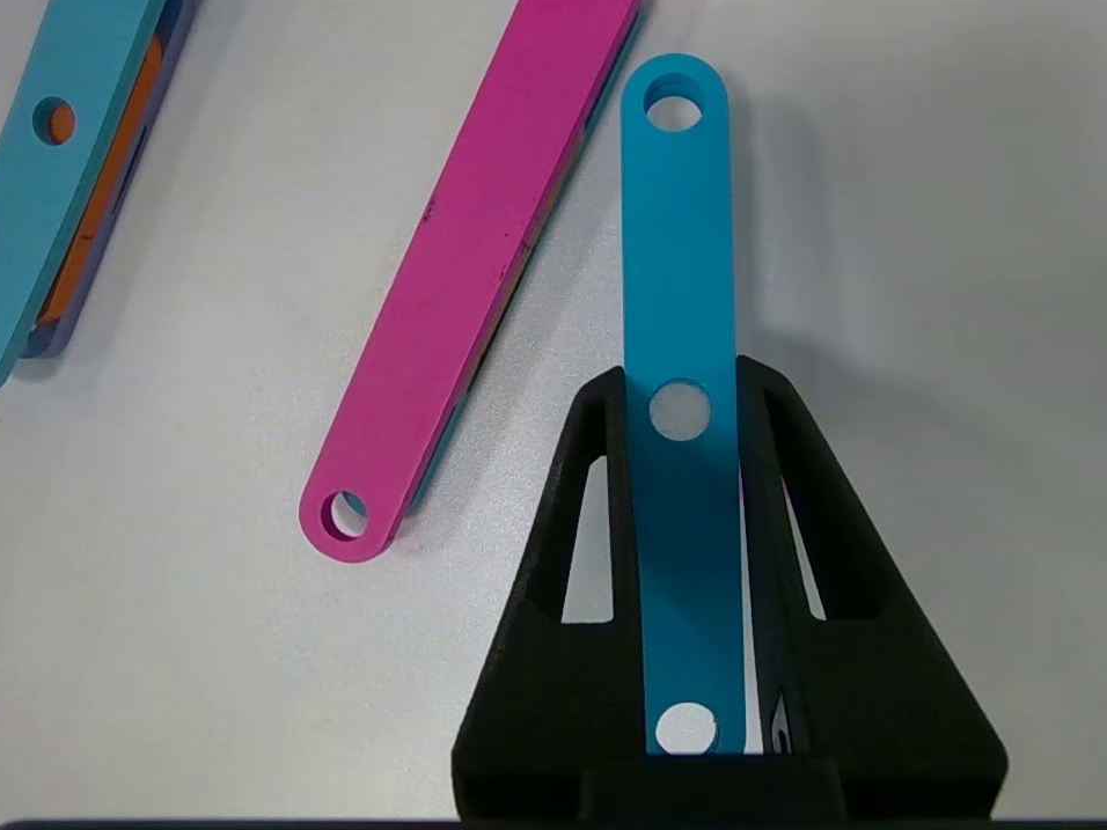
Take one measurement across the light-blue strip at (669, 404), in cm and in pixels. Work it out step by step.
Physical span: about 1.8 cm
Endpoints: (626, 406), (736, 401)
Span in the image = sqrt((736 - 626)^2 + (406 - 401)^2) = 110 px
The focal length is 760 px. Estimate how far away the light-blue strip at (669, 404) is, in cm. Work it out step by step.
Depth = focal length * physical span / span in the image = 760 * 1.8 / 110 = 12.4 cm
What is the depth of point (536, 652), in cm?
8.3
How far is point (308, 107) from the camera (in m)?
0.152
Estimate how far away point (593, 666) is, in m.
0.081
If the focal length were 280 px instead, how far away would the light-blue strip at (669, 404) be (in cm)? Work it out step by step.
Depth = focal length * physical span / span in the image = 280 * 1.8 / 110 = 4.6 cm
